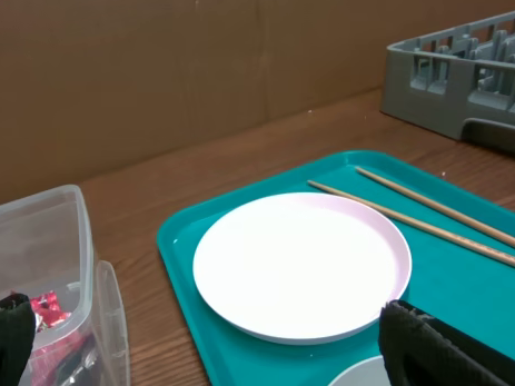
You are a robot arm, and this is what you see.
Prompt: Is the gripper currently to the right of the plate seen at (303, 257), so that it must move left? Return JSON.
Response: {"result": false}

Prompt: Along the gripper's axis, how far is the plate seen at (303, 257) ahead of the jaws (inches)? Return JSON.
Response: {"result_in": 8.0}

